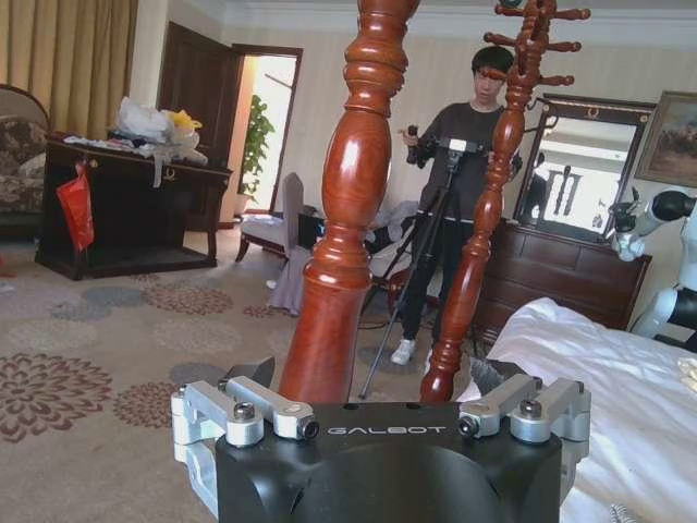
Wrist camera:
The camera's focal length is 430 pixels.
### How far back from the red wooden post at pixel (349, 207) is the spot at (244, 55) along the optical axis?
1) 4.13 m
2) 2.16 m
1

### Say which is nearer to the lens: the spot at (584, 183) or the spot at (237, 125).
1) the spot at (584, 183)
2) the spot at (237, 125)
1

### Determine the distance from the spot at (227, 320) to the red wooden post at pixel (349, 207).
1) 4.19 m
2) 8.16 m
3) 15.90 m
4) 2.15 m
4

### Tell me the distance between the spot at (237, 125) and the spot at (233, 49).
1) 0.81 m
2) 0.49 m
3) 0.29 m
1

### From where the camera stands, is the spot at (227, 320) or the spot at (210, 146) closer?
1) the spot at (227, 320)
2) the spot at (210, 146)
1

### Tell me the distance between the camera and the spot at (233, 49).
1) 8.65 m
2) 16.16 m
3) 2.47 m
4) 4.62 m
4

